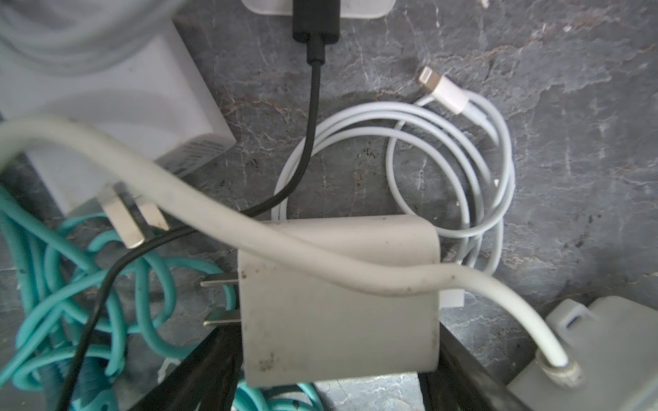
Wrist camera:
Which is at less depth: the spot at (x=77, y=107) or the spot at (x=216, y=52)?
Answer:
the spot at (x=77, y=107)
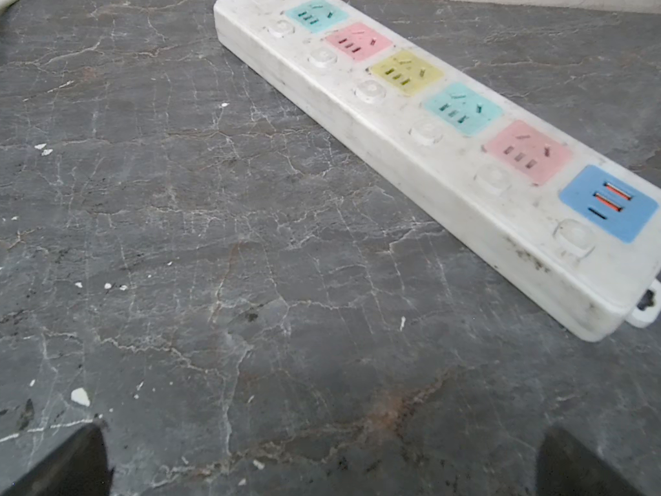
Which is at less depth: the spot at (x=3, y=38) or the spot at (x=385, y=280)?
Answer:
the spot at (x=385, y=280)
